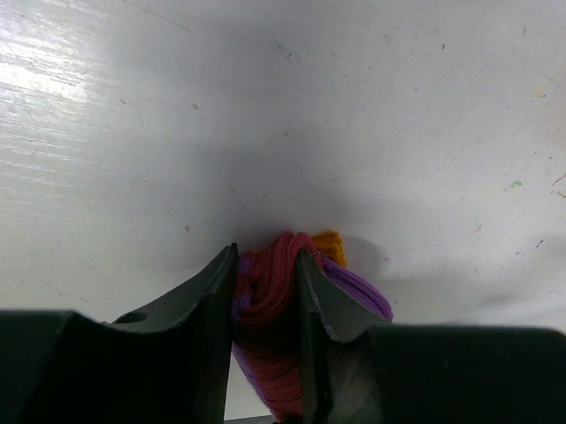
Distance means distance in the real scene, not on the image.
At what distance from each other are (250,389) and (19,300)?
15.0 centimetres

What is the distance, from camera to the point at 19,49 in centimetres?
9.4

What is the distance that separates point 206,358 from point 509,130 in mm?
164

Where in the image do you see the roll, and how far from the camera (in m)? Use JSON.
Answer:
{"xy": [276, 292], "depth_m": 0.134}

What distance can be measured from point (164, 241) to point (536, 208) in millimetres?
206

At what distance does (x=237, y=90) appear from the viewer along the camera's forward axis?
0.117 m

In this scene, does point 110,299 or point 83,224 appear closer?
point 83,224

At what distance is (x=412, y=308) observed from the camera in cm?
22.7

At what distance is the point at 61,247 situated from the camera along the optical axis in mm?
133

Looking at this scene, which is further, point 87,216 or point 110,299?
point 110,299

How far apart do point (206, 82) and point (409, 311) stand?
19.3cm

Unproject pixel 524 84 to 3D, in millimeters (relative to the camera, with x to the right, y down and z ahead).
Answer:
(104, -56, 147)

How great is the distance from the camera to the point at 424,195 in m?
0.169

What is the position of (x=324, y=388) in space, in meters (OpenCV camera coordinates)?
(0.008, 0.031, 0.061)

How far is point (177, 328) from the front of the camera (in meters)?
0.061

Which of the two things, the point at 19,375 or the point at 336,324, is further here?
the point at 336,324

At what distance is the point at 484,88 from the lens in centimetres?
14.3

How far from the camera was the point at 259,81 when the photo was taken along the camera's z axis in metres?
0.117
